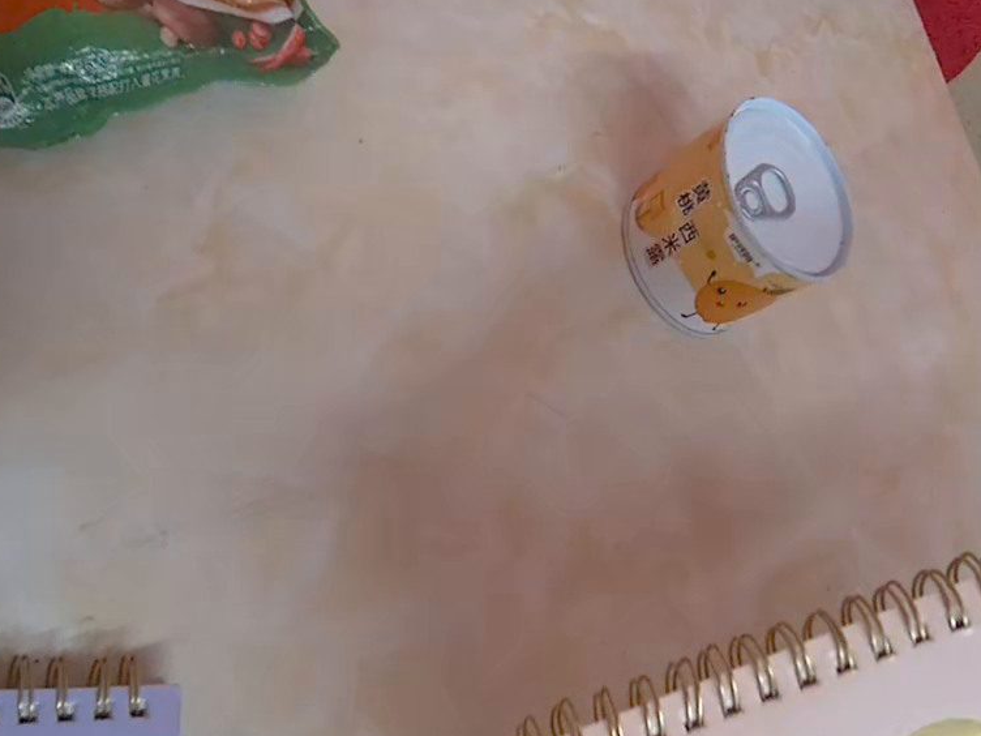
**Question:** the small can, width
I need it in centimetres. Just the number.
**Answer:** 6.7

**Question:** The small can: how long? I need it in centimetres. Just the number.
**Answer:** 9.5

